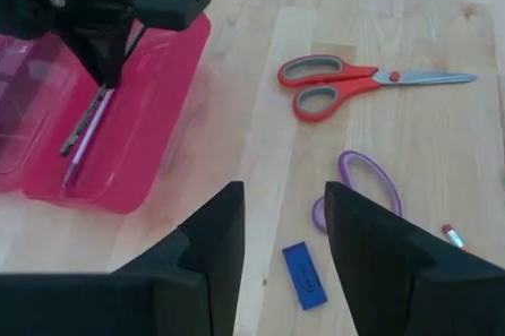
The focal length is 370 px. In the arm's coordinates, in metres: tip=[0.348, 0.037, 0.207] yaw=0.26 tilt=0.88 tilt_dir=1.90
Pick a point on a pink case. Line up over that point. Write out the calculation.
Pink case: pixel (82, 133)
Spot straight below the gripper: (291, 292)
Error right in the picture ≈ -0.204 m
Error up in the picture ≈ 0.152 m
Picture right, in the arm's axes = (cos(yaw), sin(yaw)) = (cos(0.26), sin(0.26)) = (0.966, 0.257)
Picture up, in the arm's axes = (-sin(yaw), cos(yaw)) = (-0.257, 0.966)
Move = error right × picture right + error up × picture up = -0.204 × (0.966, 0.257) + 0.152 × (-0.257, 0.966) = (-0.236, 0.094) m
Target = tip + move = (0.348, 0.037) + (-0.236, 0.094) = (0.112, 0.131) m
Length of the move = √((-0.236)² + 0.094²) = 0.254 m
Lined up to begin with (within 0.02 m)? 0.254 ≥ 0.02, so no
